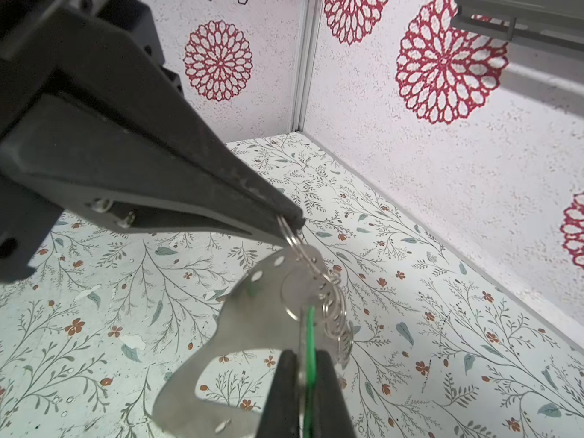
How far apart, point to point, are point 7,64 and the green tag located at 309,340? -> 10.5 cm.
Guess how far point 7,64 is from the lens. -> 7.3 cm.
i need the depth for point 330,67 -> 73.5 cm.
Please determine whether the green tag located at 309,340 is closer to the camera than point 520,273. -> Yes.
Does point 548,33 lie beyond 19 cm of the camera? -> Yes.
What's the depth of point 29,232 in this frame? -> 9.7 cm.
